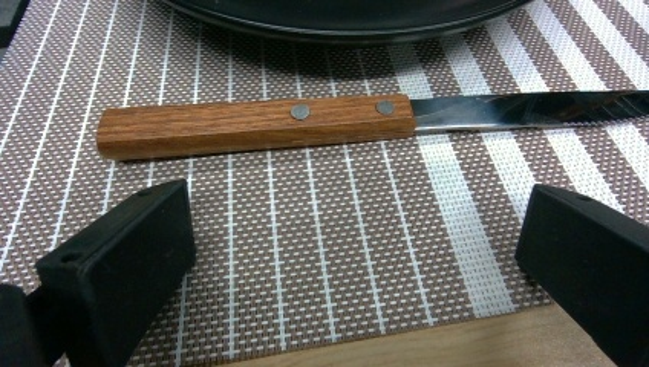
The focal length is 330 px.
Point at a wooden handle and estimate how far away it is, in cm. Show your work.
Location: (158, 132)
Edges: (96, 135), (412, 115)
Apparent size = sqrt((412 - 96)^2 + (135 - 115)^2) = 317 px
Real size: about 9.7 cm
Distance = focal length * real size / apparent size = 330 * 9.7 / 317 = 10.1 cm
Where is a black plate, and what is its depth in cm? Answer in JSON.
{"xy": [314, 20], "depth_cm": 11.5}
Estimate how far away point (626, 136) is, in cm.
11.5
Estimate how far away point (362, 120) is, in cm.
10.5
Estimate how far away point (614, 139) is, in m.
0.114
